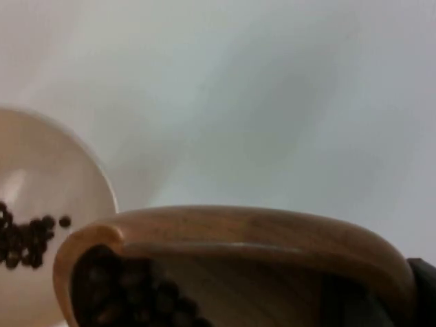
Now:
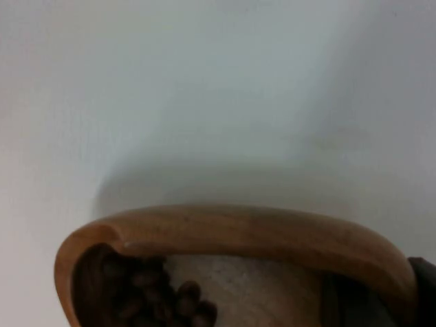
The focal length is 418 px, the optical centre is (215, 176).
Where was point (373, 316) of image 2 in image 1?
on the gripper
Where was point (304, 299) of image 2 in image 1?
moved
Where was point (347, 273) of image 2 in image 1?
on the gripper
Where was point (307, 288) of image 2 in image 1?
moved
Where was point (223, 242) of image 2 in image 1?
moved
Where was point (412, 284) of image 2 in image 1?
on the gripper
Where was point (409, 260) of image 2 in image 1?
on the gripper
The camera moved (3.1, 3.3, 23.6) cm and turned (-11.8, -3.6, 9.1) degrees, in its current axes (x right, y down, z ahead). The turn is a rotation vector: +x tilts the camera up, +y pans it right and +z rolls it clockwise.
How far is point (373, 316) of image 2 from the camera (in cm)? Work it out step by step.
Same point in image 1: it moves with the camera, so can't triangulate
Depth ≈ 8.6 cm
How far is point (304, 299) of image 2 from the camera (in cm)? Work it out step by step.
Same point in image 1: it moved, so can't triangulate
Depth ≈ 11.9 cm
